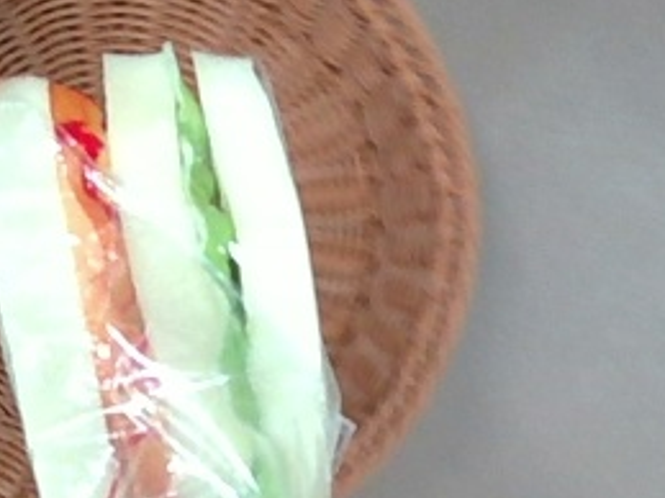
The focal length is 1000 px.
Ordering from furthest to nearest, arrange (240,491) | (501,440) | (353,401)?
1. (501,440)
2. (353,401)
3. (240,491)

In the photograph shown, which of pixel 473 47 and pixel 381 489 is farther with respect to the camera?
pixel 381 489

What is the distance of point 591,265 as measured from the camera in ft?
1.521

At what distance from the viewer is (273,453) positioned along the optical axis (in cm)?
13.1

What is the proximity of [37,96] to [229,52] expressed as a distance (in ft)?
0.964

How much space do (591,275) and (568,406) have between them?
0.064 meters

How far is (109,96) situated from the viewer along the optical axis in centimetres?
14.3

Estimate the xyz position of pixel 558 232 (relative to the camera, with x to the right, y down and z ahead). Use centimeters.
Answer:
(10.4, -0.7, 46.2)

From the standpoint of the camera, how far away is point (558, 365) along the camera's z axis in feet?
1.546

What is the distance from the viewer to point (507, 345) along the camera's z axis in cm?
47.0

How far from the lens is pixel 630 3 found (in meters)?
0.446

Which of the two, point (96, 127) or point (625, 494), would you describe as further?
point (625, 494)

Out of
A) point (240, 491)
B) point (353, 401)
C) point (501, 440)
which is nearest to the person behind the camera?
point (240, 491)

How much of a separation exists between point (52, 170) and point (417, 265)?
29.3 centimetres

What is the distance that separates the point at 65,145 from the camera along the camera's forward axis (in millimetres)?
138

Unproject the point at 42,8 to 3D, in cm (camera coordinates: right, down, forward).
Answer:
(-12.2, -10.0, 42.8)

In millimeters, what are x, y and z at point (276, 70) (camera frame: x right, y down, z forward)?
(-24, -75, 431)

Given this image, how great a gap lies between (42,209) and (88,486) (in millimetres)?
37

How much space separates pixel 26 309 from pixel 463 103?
0.346 meters

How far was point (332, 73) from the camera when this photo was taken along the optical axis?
432mm

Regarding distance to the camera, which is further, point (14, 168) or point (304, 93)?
point (304, 93)

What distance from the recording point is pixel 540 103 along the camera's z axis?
0.453m

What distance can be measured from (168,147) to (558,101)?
0.340 m
